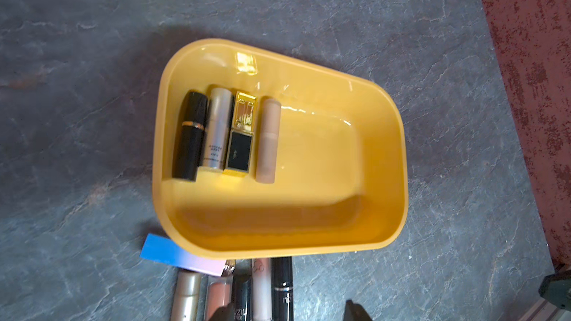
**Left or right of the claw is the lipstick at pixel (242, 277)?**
left

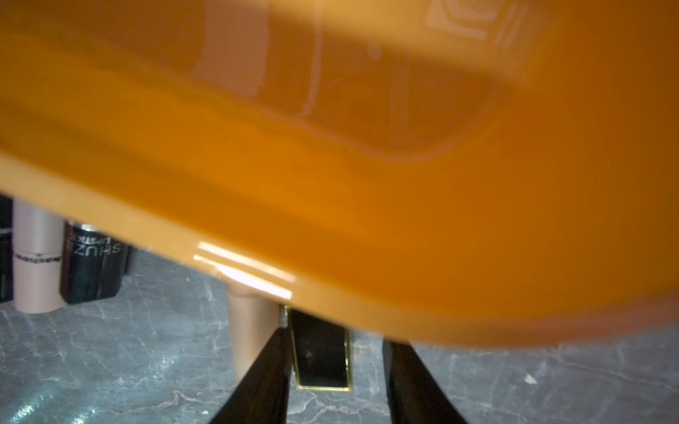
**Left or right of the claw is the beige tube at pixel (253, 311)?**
left

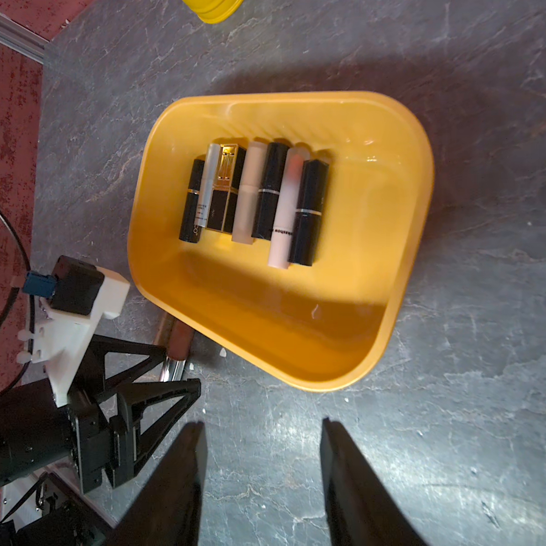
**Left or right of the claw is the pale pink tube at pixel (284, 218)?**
right

